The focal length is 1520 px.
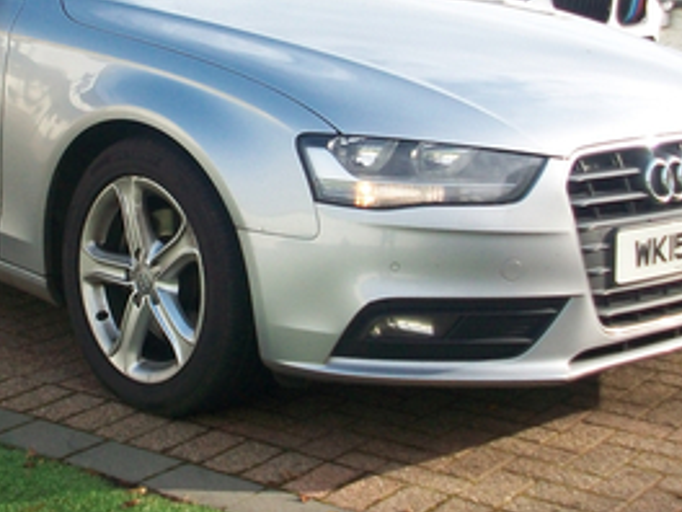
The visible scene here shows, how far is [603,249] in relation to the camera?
401cm

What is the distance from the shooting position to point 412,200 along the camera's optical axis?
3.85m

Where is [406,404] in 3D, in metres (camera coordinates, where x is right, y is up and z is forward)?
(0.19, -0.44, 4.64)

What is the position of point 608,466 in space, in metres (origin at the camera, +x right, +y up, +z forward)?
(0.71, -0.56, 4.17)

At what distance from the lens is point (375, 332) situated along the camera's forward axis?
3.91 m

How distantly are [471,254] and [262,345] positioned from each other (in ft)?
2.00

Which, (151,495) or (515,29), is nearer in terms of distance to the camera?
(151,495)

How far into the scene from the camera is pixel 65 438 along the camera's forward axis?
4176mm

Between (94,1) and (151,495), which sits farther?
(94,1)

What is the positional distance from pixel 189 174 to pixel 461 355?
86 centimetres

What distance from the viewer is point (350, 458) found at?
4.15m

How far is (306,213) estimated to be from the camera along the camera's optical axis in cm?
387

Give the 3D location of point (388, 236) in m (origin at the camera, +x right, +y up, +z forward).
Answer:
(0.12, 0.05, 3.83)

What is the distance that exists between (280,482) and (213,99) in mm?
1023

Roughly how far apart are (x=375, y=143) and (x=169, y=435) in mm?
1036

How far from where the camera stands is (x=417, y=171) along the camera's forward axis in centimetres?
387

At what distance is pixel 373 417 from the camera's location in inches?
178

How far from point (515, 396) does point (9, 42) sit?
191 centimetres

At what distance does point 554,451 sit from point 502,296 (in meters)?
0.61

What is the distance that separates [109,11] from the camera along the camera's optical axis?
4496mm
